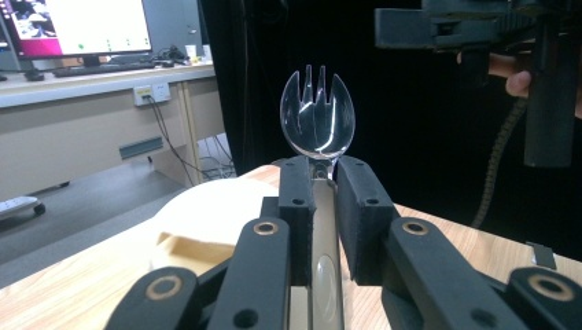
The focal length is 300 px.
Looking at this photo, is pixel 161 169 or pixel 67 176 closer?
pixel 67 176

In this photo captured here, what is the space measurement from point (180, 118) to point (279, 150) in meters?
0.555

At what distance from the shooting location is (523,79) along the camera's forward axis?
0.670 feet

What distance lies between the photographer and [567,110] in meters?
0.190

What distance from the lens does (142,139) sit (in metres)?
1.470

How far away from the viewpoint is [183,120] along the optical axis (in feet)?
5.248

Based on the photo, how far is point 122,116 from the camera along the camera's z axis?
1376mm

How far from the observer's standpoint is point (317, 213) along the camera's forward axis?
0.308 ft

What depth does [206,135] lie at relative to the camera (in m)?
1.732

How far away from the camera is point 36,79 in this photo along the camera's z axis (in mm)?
1241

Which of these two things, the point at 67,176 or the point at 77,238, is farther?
the point at 77,238

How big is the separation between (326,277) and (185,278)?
1.53 inches

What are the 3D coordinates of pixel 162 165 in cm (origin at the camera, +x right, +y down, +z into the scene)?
(-86.3, 0.3, 199.3)

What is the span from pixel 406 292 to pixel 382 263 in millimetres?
13

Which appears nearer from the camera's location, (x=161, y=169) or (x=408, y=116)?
(x=408, y=116)

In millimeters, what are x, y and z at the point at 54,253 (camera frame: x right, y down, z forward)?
(-1074, 400, 1338)

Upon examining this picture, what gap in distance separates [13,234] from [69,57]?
92.6 cm
